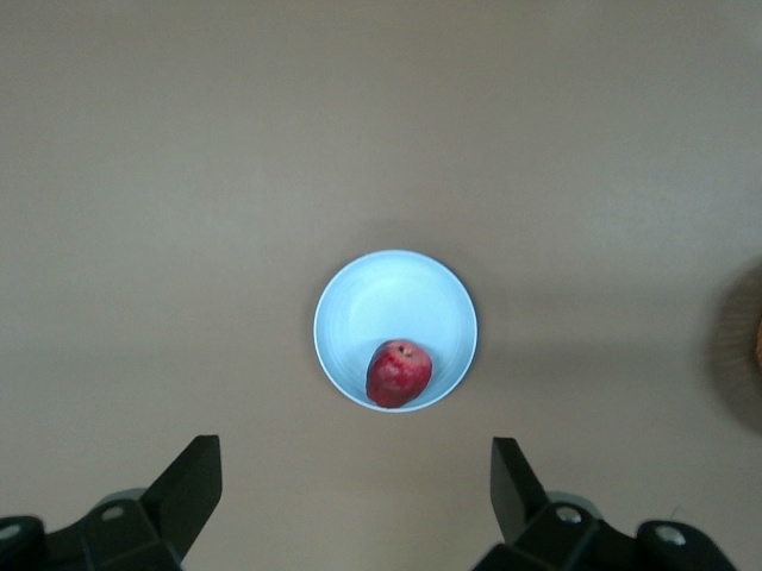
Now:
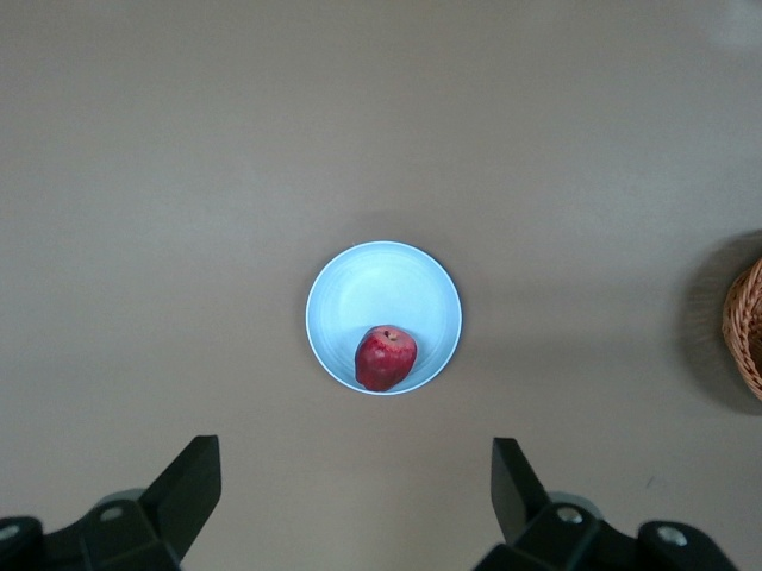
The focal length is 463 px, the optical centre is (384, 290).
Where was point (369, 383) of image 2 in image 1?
[383, 400]
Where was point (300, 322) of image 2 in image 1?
[309, 333]
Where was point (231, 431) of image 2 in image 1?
[235, 443]
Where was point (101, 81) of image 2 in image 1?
[110, 79]
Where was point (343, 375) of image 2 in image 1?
[352, 390]
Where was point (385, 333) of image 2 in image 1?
[399, 349]
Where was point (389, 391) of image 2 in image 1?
[403, 408]
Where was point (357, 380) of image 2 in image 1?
[368, 396]
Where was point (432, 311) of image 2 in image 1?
[447, 324]
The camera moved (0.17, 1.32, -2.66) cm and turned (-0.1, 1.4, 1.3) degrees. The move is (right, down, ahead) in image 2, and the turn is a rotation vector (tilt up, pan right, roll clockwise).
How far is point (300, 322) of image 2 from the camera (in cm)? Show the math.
In image 1: (309, 333)
Lens distortion: small
With the camera's turn undone = (309, 333) rotated by (0.1, -1.4, -1.3) degrees = (298, 334)
Disparity in y = 334 − 322 = 12 px
Pixels from centre = 334 − 290 = 44 px
Depth = (focal length × move down − pixels from centre × move ahead) / disparity = (463 × 1.32 − 44 × (-2.66)) / 12 = (611.16 − (-117.04)) / 12 = 728.2 / 12 = 60.7 cm
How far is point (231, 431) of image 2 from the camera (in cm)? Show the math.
In image 1: (235, 443)
Lens distortion: small
With the camera's turn undone = (235, 443) rotated by (0.1, -1.4, -1.3) degrees = (226, 447)
Disparity in y = 447 − 431 = 16 px
Pixels from centre = 447 − 290 = 157 px
Depth = (focal length × move down − pixels from centre × move ahead) / disparity = (463 × 1.32 − 157 × (-2.66)) / 16 = (611.16 − (-417.62)) / 16 = 1028.78 / 16 = 64.3 cm
